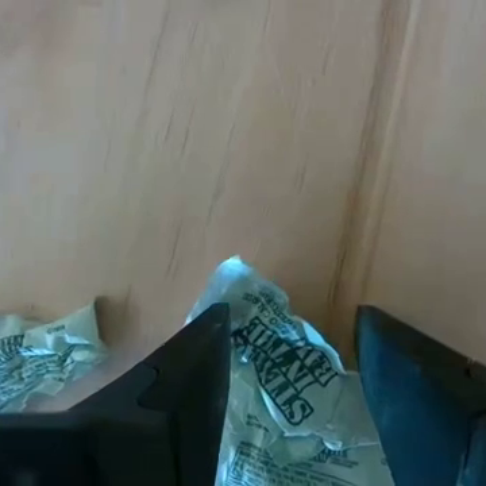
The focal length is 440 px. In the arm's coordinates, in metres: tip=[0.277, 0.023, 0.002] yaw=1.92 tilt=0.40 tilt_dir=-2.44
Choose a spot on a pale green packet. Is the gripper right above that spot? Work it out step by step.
Pale green packet: pixel (12, 357)
Where the gripper would land: (295, 323)
Gap right in the picture ~ -0.074 m
Gap up in the picture ~ -0.010 m
Picture right, in the arm's axes = (cos(yaw), sin(yaw)) = (cos(1.92), sin(1.92)) = (-0.342, 0.940)
Picture up, in the arm's axes = (-sin(yaw), cos(yaw)) = (-0.940, -0.342)
Move = gap right * picture right + gap up * picture up = -0.074 * (-0.342, 0.940) + (-0.010) * (-0.940, -0.342) = (0.035, -0.066) m
Goal = tip + move = (0.277, 0.023) + (0.035, -0.066) = (0.312, -0.043) m
Distance to move = sqrt(0.035**2 + (-0.066)**2) = 0.075 m
Lined up (within 0.02 m)? 0.075 >= 0.02, so no
